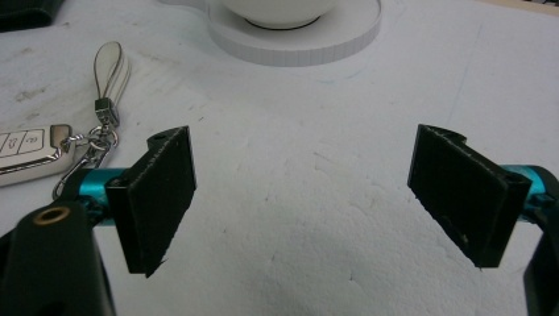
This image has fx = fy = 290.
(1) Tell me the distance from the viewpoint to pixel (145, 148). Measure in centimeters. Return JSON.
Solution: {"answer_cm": 18.2}
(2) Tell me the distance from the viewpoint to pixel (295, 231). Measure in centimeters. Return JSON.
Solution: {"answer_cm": 14.4}
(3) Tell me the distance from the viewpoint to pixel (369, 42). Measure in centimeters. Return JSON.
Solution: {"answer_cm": 25.0}
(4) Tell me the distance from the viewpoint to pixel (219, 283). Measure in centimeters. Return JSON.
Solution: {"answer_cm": 13.0}
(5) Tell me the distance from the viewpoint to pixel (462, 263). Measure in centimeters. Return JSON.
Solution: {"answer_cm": 13.1}
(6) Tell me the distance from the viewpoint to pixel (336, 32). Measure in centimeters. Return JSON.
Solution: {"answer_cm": 24.1}
